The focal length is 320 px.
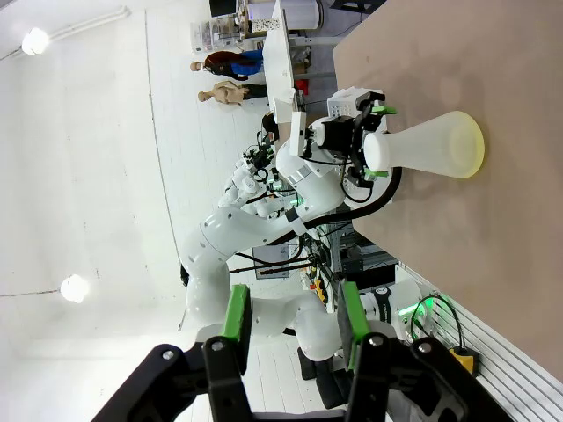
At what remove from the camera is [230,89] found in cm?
443.3

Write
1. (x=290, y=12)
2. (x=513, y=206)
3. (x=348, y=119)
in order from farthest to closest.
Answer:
(x=290, y=12) → (x=348, y=119) → (x=513, y=206)

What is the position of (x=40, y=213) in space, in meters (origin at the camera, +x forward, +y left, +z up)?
(4.245, 4.060, 0.054)

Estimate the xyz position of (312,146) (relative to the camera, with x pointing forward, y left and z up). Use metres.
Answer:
(0.584, -0.055, 0.131)

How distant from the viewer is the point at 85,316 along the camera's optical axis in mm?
4629

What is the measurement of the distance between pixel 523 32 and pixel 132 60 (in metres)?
5.099

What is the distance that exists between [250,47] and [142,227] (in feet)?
10.537

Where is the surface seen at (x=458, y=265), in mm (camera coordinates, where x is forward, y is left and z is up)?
(496, -307, -87)

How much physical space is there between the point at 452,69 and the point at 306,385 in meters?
3.259

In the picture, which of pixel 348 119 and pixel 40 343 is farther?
pixel 40 343

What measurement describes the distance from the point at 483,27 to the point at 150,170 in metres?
4.771

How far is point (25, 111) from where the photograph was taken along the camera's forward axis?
386.0cm

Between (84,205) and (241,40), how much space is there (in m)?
3.537

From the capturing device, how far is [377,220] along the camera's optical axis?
2.710 ft

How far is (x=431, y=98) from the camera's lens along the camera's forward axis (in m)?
0.498

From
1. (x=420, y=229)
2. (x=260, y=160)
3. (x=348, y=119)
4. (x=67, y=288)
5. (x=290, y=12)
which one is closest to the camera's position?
(x=348, y=119)

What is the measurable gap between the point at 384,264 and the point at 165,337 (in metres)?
3.446

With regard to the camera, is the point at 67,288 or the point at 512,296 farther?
the point at 67,288

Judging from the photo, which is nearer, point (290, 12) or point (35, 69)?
point (290, 12)

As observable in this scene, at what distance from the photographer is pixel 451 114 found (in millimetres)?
424

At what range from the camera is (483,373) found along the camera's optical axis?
592 millimetres

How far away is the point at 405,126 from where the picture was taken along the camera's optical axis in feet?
1.987

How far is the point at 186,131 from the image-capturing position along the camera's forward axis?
14.715 feet
